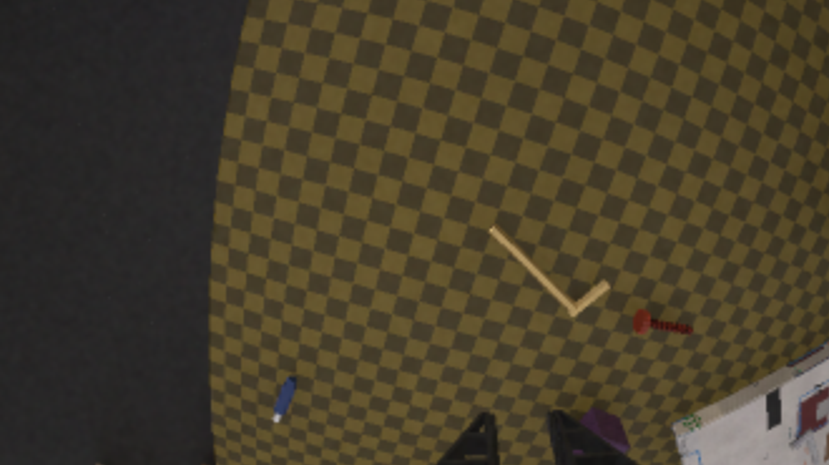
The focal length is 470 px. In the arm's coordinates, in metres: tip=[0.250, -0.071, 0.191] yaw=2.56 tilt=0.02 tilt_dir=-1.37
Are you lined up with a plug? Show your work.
Plug: at (285, 398)
Spot straight below the gripper: (498, 262)
Error right in the picture ≈ -0.136 m
Error up in the picture ≈ -0.093 m
Picture right, in the arm's axes = (cos(yaw), sin(yaw)) = (cos(2.56), sin(2.56)) = (-0.836, 0.549)
Picture up, in the arm's axes = (-sin(yaw), cos(yaw)) = (-0.549, -0.836)
Move = error right × picture right + error up × picture up = -0.136 × (-0.836, 0.549) + (-0.093) × (-0.549, -0.836) = (0.165, 0.003) m
New position = tip + move = (0.250, -0.071) + (0.165, 0.003) = (0.415, -0.068) m
Distance to move = √(0.165² + 0.003²) = 0.165 m
Lined up (within 0.02 m)? 0.165 ≥ 0.02, so no
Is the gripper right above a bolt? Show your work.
Bolt: at (656, 322)
Spot straight below the gripper: (498, 262)
Error right in the picture ≈ 0.096 m
Error up in the picture ≈ -0.036 m
Picture right, in the arm's axes = (cos(yaw), sin(yaw)) = (cos(2.56), sin(2.56)) = (-0.836, 0.549)
Picture up, in the arm's axes = (-sin(yaw), cos(yaw)) = (-0.549, -0.836)
Move = error right × picture right + error up × picture up = 0.096 × (-0.836, 0.549) + (-0.036) × (-0.549, -0.836) = (-0.060, 0.083) m
New position = tip + move = (0.250, -0.071) + (-0.060, 0.083) = (0.190, 0.012) m
Distance to move = √((-0.060)² + 0.083²) = 0.102 m
Lined up (within 0.02 m)? 0.102 ≥ 0.02, so no
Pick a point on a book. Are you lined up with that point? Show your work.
Book: at (797, 403)
Spot straight below the gripper: (498, 262)
Error right in the picture ≈ 0.236 m
Error up in the picture ≈ -0.114 m
Picture right, in the arm's axes = (cos(yaw), sin(yaw)) = (cos(2.56), sin(2.56)) = (-0.836, 0.549)
Picture up, in the arm's axes = (-sin(yaw), cos(yaw)) = (-0.549, -0.836)
Move = error right × picture right + error up × picture up = 0.236 × (-0.836, 0.549) + (-0.114) × (-0.549, -0.836) = (-0.135, 0.225) m
New position = tip + move = (0.250, -0.071) + (-0.135, 0.225) = (0.115, 0.154) m
Distance to move = √((-0.135)² + 0.225²) = 0.262 m
Lined up (within 0.02 m)? 0.262 ≥ 0.02, so no
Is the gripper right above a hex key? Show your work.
Hex key: at (543, 277)
Spot straight below the gripper: (498, 262)
Error right in the picture ≈ 0.025 m
Error up in the picture ≈ -0.007 m
Picture right, in the arm's axes = (cos(yaw), sin(yaw)) = (cos(2.56), sin(2.56)) = (-0.836, 0.549)
Picture up, in the arm's axes = (-sin(yaw), cos(yaw)) = (-0.549, -0.836)
Move = error right × picture right + error up × picture up = 0.025 × (-0.836, 0.549) + (-0.007) × (-0.549, -0.836) = (-0.017, 0.020) m
New position = tip + move = (0.250, -0.071) + (-0.017, 0.020) = (0.233, -0.051) m
Distance to move = √((-0.017)² + 0.020²) = 0.026 m
Lined up (within 0.02 m)? 0.026 ≥ 0.02, so no
